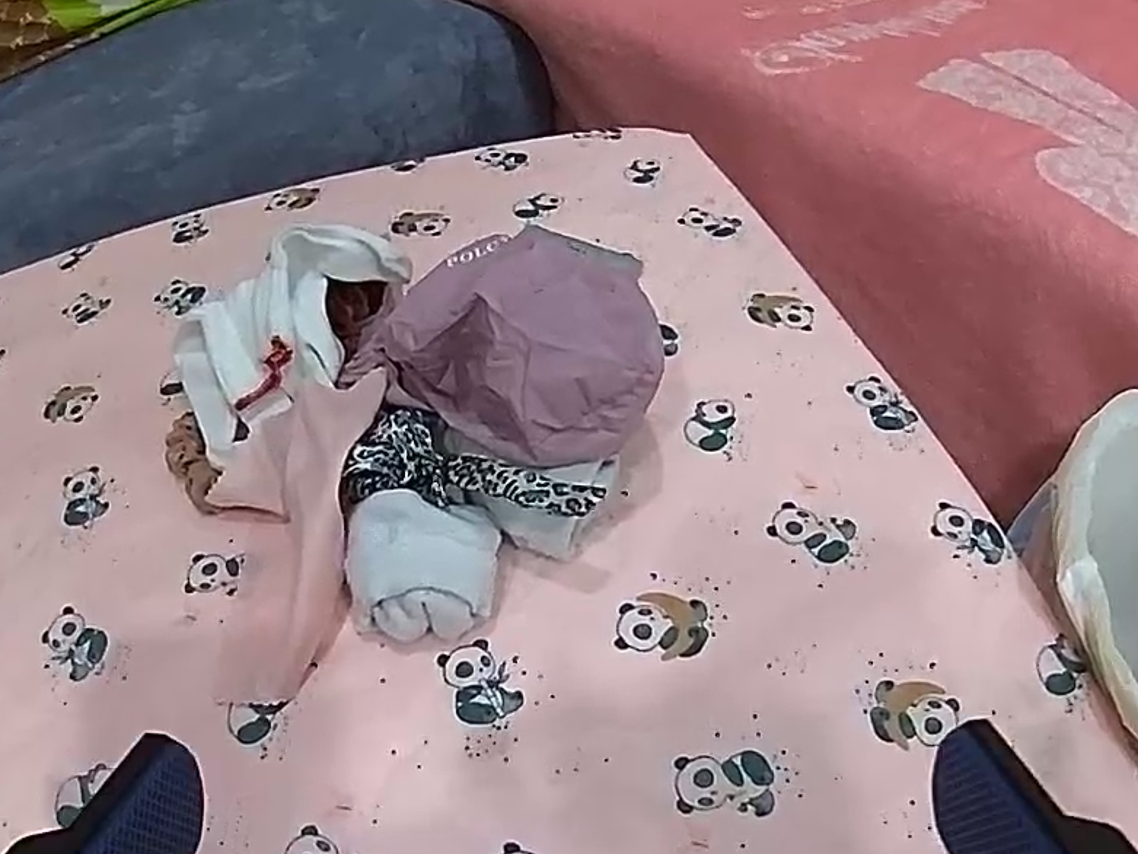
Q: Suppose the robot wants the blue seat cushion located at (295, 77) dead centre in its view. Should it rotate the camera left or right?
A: left
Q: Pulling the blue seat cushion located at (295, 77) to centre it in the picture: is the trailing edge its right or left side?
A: left
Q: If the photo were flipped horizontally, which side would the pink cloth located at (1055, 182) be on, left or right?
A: left
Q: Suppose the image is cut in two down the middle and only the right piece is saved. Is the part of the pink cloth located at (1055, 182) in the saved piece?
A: yes
